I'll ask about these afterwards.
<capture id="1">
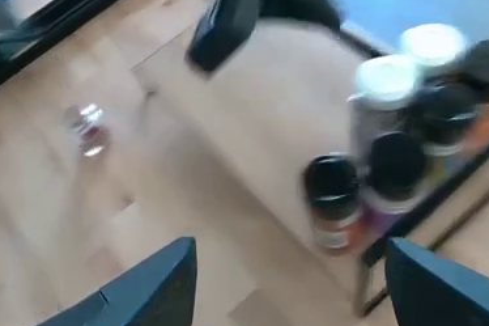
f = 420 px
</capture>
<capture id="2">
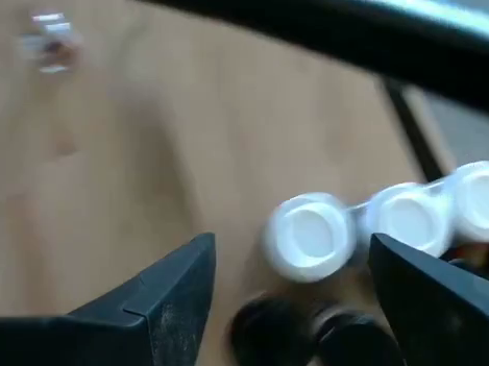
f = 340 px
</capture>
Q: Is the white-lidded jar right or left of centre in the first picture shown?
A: Right
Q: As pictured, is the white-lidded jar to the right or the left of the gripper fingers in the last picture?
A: Right
